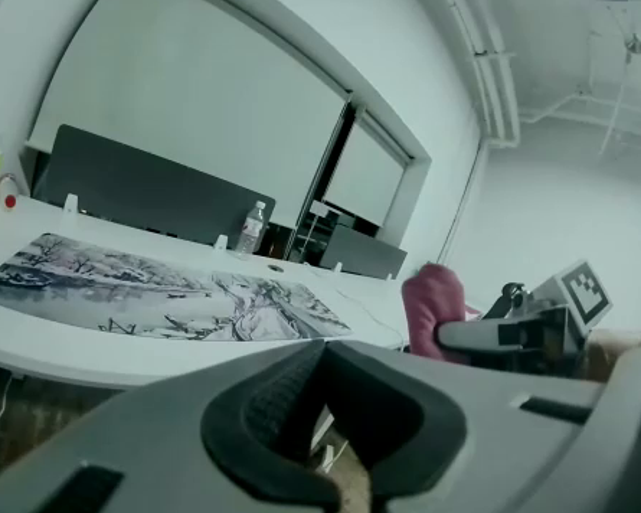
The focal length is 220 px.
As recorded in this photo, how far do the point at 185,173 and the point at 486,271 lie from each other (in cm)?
281.0

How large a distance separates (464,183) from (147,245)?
287.0cm

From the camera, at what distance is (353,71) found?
0.890 meters

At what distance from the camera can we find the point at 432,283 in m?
0.202

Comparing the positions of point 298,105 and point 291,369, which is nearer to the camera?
point 291,369

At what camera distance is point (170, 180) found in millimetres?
605

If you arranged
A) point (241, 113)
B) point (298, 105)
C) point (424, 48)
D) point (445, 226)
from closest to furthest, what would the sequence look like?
point (241, 113)
point (298, 105)
point (424, 48)
point (445, 226)

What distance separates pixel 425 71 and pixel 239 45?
4.289ft

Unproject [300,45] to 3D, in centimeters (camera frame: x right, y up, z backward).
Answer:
(-10.7, 103.2, -78.9)

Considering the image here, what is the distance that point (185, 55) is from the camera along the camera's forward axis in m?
0.563

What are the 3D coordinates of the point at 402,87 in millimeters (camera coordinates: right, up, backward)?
(518, 1062, -1086)

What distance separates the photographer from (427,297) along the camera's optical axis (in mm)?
200

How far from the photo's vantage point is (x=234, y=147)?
2.782ft

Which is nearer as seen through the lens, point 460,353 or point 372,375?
point 372,375

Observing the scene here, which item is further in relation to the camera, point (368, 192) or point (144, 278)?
point (368, 192)

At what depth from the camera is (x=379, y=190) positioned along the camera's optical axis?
159.3 cm

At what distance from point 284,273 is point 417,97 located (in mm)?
1452

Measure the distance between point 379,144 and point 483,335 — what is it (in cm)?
156.1

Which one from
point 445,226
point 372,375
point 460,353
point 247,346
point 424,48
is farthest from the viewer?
point 445,226

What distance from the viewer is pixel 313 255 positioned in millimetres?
1466

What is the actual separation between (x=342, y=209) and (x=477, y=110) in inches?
85.62

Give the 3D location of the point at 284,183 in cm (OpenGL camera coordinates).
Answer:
(-18.6, 37.0, -106.2)

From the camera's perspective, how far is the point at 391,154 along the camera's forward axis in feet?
5.005
